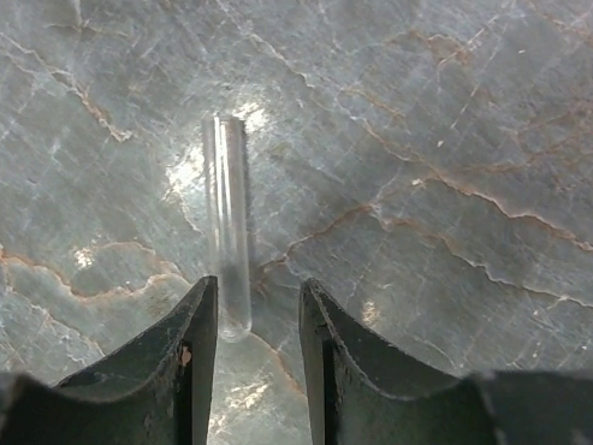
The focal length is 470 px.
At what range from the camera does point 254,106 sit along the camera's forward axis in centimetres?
15.8

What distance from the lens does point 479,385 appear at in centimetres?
3.6

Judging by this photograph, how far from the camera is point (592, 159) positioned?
0.519 ft

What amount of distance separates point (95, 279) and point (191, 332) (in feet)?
0.279

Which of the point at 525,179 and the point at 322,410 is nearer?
the point at 322,410

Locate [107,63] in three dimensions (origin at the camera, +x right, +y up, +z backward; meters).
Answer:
(-0.065, 0.055, -0.158)

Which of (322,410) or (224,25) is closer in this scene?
(322,410)

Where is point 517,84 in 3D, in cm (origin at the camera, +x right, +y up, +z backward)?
(7.1, 4.4, -15.6)

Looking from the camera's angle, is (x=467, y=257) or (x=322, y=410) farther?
(x=467, y=257)

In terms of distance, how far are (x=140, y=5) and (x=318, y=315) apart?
11.9cm

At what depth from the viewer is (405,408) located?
46 mm

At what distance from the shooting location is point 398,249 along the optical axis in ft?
0.536

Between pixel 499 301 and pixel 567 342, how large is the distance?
1.07 inches

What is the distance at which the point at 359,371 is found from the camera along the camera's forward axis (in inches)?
3.07

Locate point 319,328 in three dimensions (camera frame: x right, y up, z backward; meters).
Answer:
(0.005, -0.024, -0.104)

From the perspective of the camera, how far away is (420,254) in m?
0.163

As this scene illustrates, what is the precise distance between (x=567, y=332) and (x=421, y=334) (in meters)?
0.049

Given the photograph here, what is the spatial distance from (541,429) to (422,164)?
133 mm

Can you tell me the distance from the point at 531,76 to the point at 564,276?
0.219 feet

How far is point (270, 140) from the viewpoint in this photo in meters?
0.160

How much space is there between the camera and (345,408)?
7.2cm
